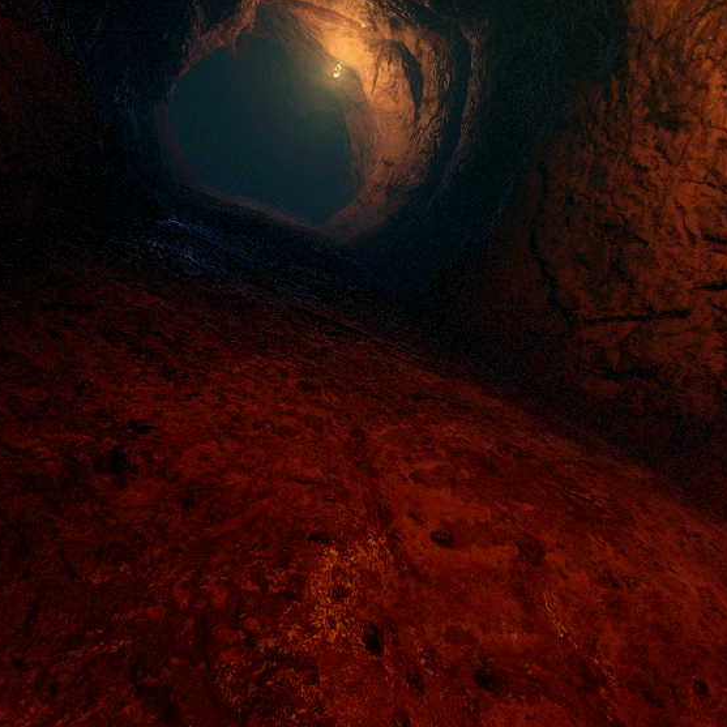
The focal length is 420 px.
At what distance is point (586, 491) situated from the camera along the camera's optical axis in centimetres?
214

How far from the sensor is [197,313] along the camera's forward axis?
8.55 ft

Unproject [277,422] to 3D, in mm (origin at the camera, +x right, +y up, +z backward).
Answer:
(-372, -253, -1839)

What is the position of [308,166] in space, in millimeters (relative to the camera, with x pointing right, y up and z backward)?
(-2054, 7470, -15666)

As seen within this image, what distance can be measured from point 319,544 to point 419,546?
37 centimetres

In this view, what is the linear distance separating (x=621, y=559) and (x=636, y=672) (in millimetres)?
466

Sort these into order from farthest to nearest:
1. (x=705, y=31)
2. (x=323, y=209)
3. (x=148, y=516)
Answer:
(x=323, y=209), (x=705, y=31), (x=148, y=516)

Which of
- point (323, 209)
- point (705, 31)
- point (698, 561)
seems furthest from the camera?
point (323, 209)

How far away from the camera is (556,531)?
1.72 metres

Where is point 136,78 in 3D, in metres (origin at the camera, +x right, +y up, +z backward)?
(-3.09, 3.89, -5.71)

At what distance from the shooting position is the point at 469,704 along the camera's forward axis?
1024 millimetres

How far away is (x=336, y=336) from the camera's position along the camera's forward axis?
3.12m

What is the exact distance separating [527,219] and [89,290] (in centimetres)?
478

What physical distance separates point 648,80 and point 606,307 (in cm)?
221

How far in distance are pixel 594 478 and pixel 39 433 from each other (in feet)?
8.30

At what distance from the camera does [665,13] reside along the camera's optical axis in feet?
11.8

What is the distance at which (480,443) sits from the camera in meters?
2.28

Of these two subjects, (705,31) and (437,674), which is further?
(705,31)

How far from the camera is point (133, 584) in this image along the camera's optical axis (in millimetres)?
985

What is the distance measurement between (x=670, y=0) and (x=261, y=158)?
1419 centimetres

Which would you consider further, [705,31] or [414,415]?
[705,31]

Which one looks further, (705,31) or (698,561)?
(705,31)

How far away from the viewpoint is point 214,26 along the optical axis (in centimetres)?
775
